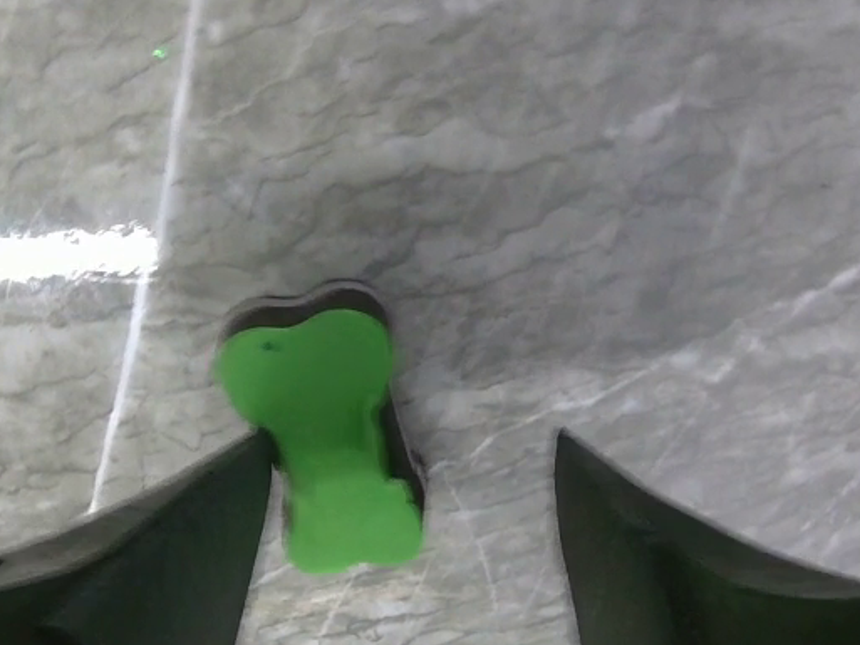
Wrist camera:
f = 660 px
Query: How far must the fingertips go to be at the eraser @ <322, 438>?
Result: 2.3cm away.
